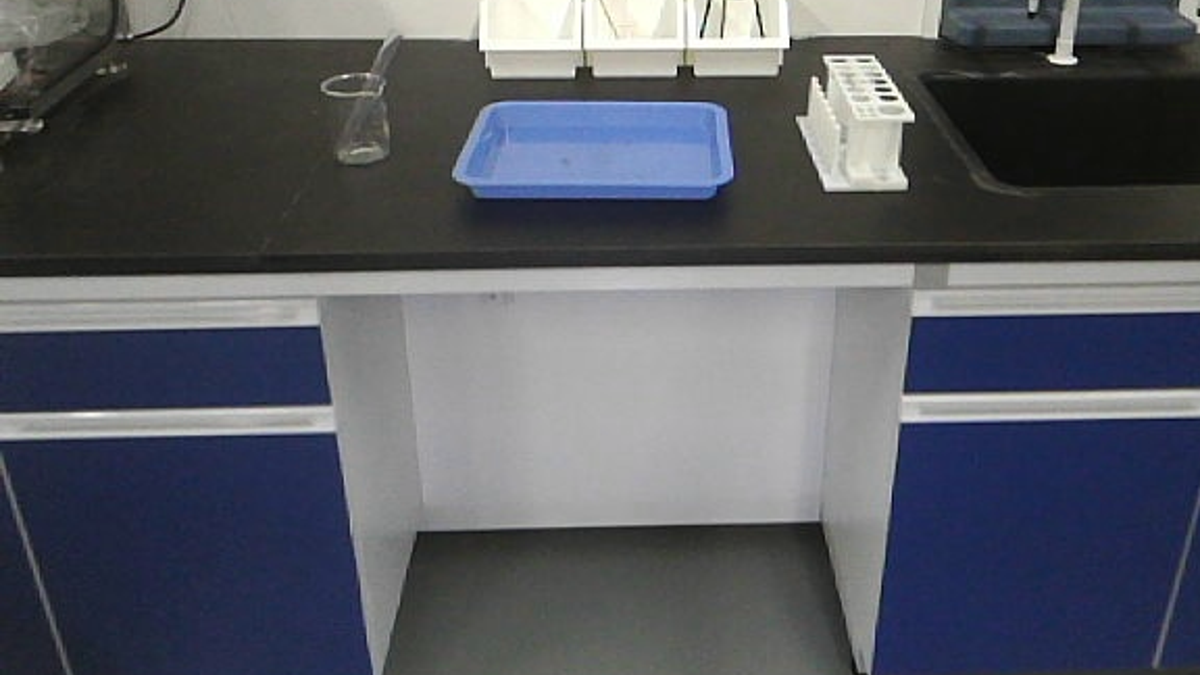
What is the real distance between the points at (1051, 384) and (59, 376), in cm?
116.4
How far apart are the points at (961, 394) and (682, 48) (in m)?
0.66
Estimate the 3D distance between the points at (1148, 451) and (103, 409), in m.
1.27
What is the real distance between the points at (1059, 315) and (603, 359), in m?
0.70
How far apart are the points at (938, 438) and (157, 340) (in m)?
0.93
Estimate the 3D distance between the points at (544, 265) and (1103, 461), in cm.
74.2
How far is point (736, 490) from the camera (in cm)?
172.9
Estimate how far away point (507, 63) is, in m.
1.56
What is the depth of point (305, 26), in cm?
176.9
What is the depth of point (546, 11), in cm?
173.3
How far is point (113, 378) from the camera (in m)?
1.19
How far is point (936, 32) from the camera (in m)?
1.75
